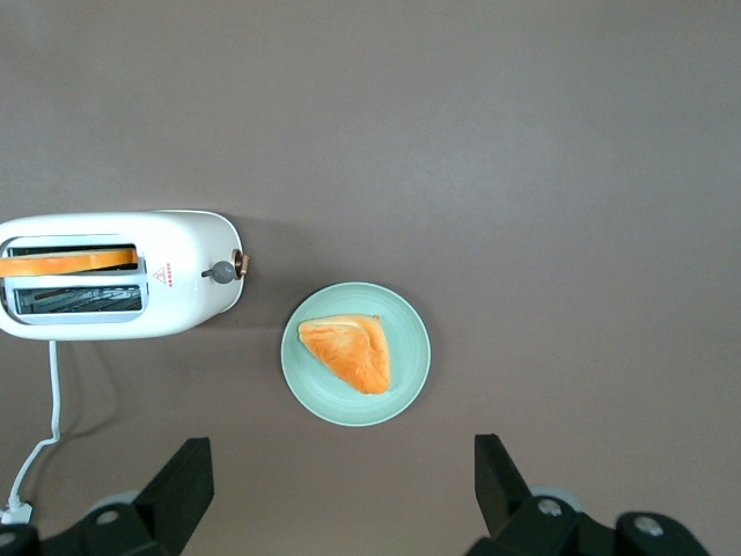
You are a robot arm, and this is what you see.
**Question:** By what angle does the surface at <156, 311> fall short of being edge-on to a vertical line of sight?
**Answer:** approximately 87 degrees

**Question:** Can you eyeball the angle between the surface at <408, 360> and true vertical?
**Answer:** approximately 79 degrees

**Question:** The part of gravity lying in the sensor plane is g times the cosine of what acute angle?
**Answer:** approximately 83 degrees

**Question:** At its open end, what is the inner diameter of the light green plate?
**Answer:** approximately 18.4 centimetres

